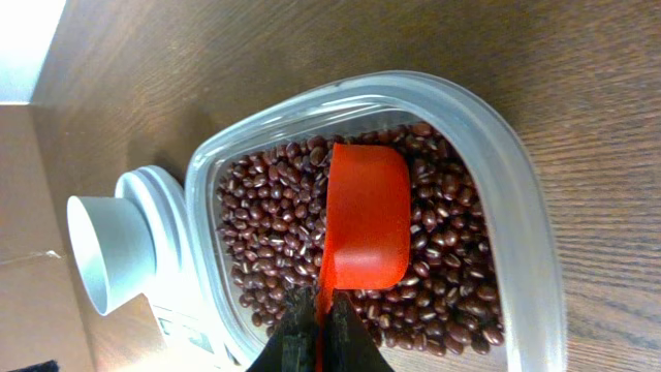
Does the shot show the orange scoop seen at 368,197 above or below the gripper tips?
above
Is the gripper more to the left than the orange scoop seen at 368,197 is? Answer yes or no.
yes
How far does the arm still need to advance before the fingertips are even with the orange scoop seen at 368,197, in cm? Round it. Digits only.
3
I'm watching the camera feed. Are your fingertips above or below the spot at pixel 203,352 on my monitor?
above
